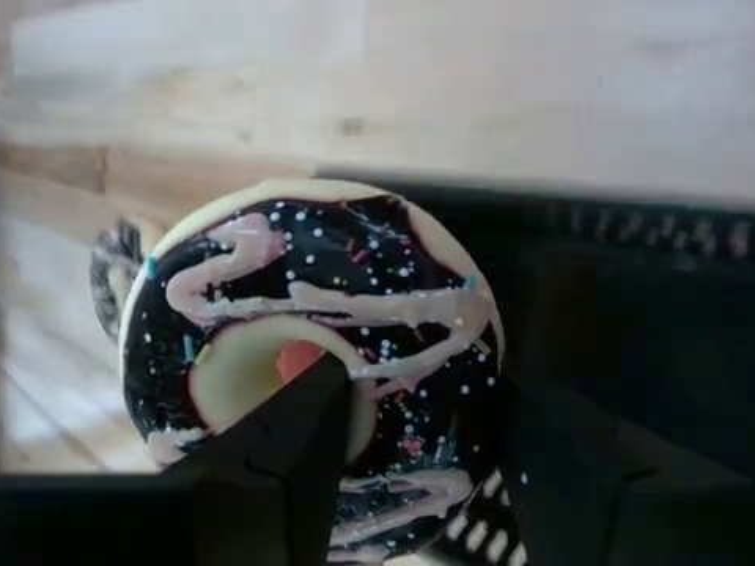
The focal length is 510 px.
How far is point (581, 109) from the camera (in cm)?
17.0
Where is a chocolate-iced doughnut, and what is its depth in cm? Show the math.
Location: (315, 264)
Edges: (149, 256), (490, 449)
Apparent size = √((490 - 149)² + (449 - 256)²) = 392 px
True size ≈ 7.5 cm
Distance from the camera = focal length · true size / apparent size = 510 · 7.5 / 392 = 9.8 cm
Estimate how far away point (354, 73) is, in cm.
22.7
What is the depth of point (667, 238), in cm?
15.6
